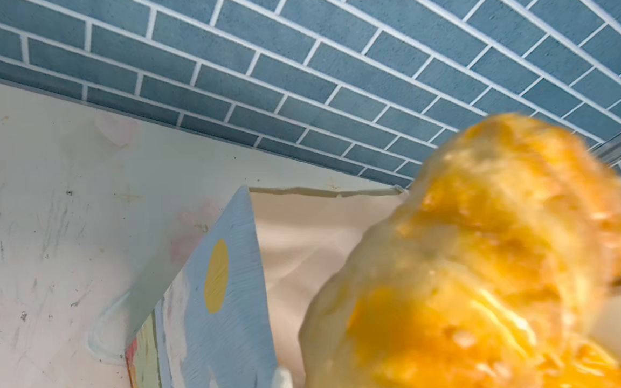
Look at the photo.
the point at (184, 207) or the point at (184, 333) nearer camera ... The point at (184, 333).
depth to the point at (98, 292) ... 338 mm.
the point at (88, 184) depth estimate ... 395 mm.
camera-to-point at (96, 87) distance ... 464 mm.
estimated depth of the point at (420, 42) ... 522 mm.
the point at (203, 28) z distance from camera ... 443 mm.
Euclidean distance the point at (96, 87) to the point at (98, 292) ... 260 mm.
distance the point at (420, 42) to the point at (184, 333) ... 466 mm.
